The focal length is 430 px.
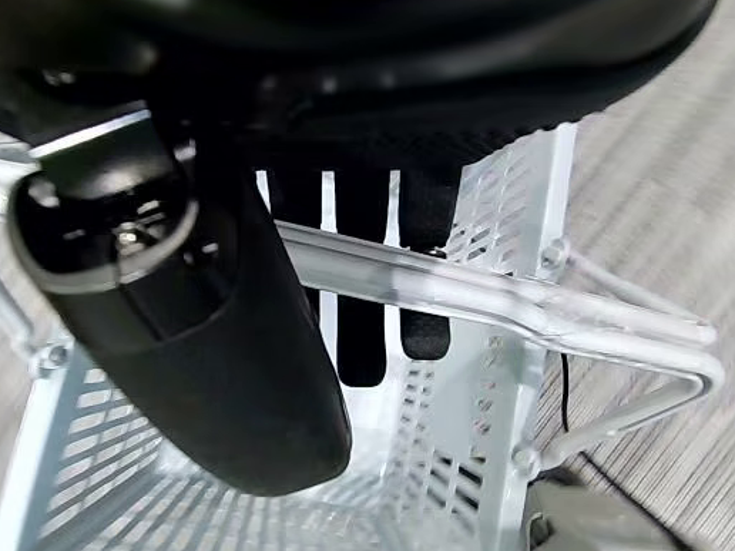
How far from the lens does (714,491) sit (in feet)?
1.82

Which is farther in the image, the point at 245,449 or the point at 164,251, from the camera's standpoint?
the point at 245,449

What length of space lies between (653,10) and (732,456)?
27.77 inches

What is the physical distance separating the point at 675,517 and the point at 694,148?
489 millimetres

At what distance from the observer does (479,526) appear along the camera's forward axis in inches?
9.20

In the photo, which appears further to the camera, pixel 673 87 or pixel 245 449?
pixel 673 87

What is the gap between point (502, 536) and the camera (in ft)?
0.71

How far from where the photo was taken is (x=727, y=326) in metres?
0.59

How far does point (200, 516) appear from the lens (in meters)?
0.28

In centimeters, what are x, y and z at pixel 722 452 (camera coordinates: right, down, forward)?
(44.1, 22.2, 56.1)

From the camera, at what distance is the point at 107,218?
0.168ft

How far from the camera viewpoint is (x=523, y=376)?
0.737 ft

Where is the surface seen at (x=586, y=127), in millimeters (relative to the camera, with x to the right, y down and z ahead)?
(308, -209, 661)

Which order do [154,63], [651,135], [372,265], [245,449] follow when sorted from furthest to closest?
[651,135], [372,265], [245,449], [154,63]

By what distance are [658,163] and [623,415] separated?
0.56 m

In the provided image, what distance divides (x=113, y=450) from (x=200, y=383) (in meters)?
0.29

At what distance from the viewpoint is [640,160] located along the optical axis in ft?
2.13

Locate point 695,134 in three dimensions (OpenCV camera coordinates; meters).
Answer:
(0.450, -0.192, 0.650)

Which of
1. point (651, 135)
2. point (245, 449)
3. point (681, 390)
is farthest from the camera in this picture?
point (651, 135)

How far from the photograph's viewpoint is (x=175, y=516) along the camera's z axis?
27.4cm

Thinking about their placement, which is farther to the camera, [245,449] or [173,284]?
[245,449]

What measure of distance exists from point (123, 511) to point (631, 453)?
0.59 meters

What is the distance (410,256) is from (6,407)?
88.2cm
